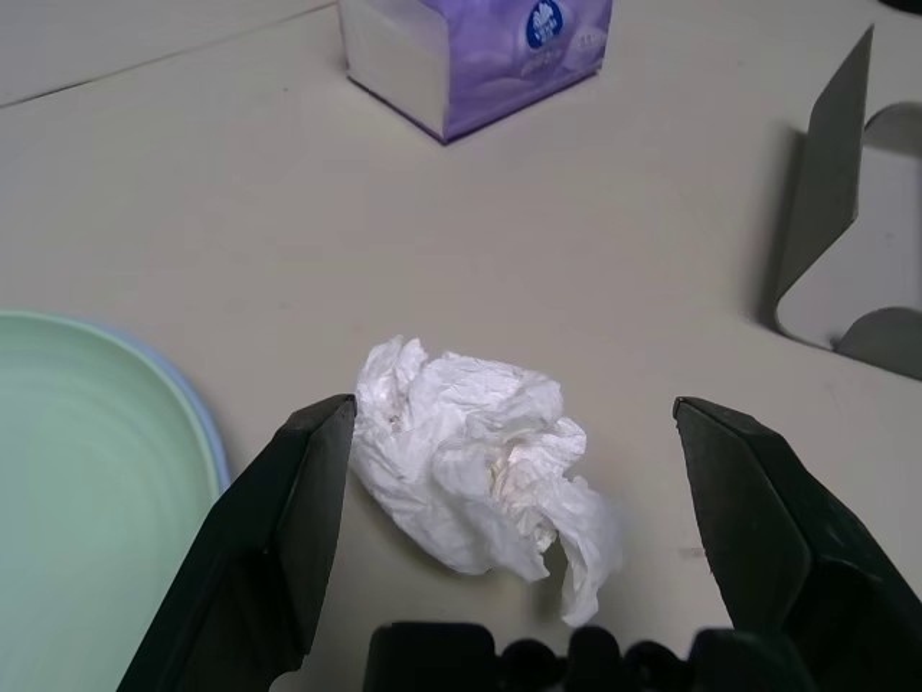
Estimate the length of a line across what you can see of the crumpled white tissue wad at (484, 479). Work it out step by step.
True span ≈ 5.7 cm
Edges: (444, 562), (537, 372)
Apparent span = √((537 - 444)² + (562 - 372)²) = 212 px
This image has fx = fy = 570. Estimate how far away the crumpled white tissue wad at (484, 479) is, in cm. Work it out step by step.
Distance = focal length · true span / apparent span = 570 · 5.7 / 212 = 15.3 cm
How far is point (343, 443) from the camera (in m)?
0.12
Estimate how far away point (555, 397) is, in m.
0.15
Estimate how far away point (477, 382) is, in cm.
15.9
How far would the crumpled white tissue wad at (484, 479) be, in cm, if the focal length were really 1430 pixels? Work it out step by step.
Distance = focal length · true span / apparent span = 1430 · 5.7 / 212 = 38.4 cm
